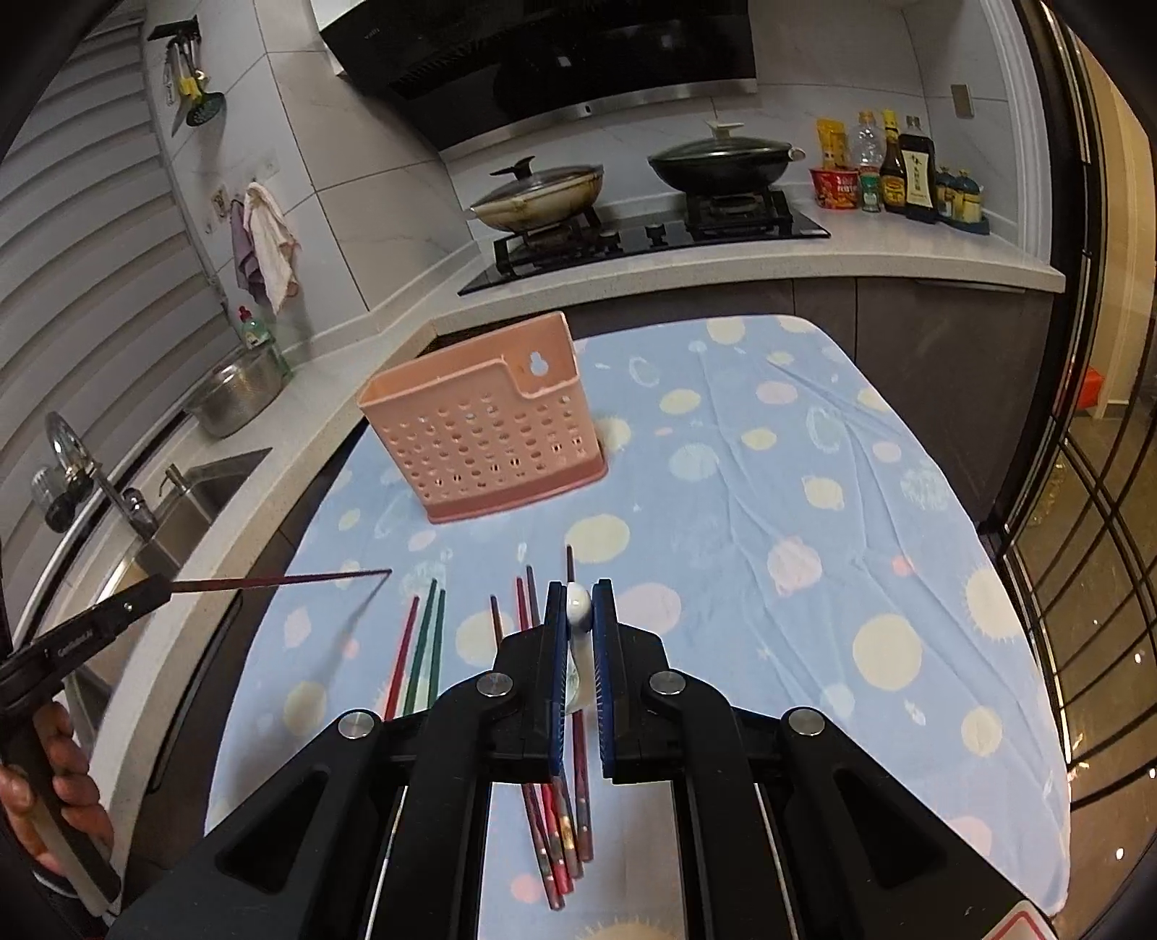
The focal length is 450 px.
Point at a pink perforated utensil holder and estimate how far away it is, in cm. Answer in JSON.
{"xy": [488, 426], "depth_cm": 36.0}
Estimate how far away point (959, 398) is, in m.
0.672
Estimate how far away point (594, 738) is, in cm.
24.1
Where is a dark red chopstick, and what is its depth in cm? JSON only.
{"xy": [540, 834], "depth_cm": 20.0}
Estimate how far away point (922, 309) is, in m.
0.585
